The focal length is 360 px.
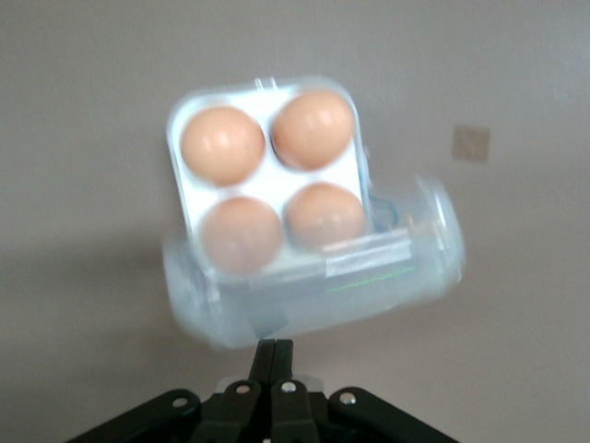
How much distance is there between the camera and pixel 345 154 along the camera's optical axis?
0.649 feet

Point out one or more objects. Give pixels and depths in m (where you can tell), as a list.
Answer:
- blurred clear lid [369,276]
- box [275,176]: 0.192 m

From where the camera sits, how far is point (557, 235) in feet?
0.908

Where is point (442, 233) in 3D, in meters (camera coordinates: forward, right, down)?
(0.250, 0.101, 0.006)

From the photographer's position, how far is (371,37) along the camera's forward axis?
0.226 meters

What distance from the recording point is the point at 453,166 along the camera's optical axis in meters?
0.250

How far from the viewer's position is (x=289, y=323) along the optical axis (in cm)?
19.5

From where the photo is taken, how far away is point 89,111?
0.648 ft

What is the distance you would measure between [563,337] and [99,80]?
0.383 metres

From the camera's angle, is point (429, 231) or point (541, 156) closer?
point (429, 231)

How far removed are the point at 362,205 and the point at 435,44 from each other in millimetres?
123

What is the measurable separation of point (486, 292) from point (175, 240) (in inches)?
8.94

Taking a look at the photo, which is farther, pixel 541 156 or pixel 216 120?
pixel 541 156

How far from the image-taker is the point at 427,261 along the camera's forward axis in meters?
0.220

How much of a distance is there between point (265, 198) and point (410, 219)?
101 mm

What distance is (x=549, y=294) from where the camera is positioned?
0.282 m

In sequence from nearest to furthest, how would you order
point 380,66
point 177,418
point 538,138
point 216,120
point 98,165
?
point 177,418 < point 216,120 < point 98,165 < point 380,66 < point 538,138

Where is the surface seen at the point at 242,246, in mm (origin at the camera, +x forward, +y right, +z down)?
(180, -28, 11)
